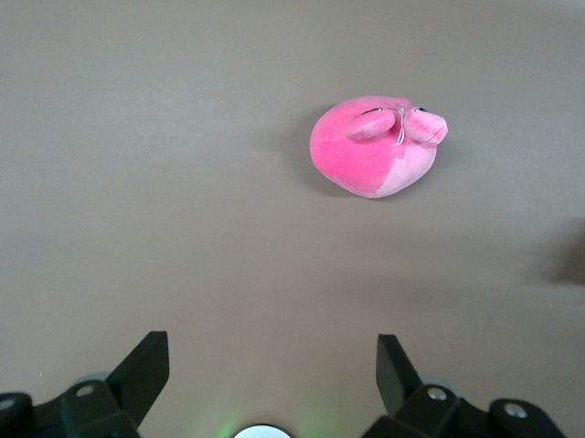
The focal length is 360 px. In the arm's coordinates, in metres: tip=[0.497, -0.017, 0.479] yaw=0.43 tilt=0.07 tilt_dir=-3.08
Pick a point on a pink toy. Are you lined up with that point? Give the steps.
Pink toy: pixel (375, 143)
Spot straight below the gripper: (307, 241)
Error right in the image ≈ 0.097 m
Error up in the image ≈ 0.144 m
Image right, in the arm's axes = (cos(yaw), sin(yaw)) = (cos(0.43), sin(0.43)) = (0.909, 0.417)
Image up, in the arm's axes = (-sin(yaw), cos(yaw)) = (-0.417, 0.909)
Move = error right × image right + error up × image up = 0.097 × (0.909, 0.417) + 0.144 × (-0.417, 0.909) = (0.028, 0.171) m
Goal = tip + move = (0.497, -0.017) + (0.028, 0.171) = (0.525, 0.154) m
Distance to move = √(0.028² + 0.171²) = 0.173 m
Lined up (within 0.02 m)? 0.173 ≥ 0.02, so no
